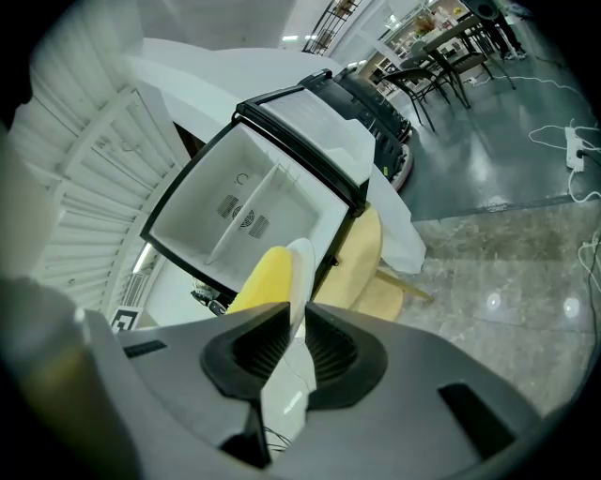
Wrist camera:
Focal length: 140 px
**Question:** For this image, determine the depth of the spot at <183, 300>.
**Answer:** 2.979 metres

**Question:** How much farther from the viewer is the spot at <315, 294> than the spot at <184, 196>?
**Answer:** 0.108 metres

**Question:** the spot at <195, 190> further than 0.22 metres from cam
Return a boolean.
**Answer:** True

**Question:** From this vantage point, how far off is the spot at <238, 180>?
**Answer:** 0.520 metres

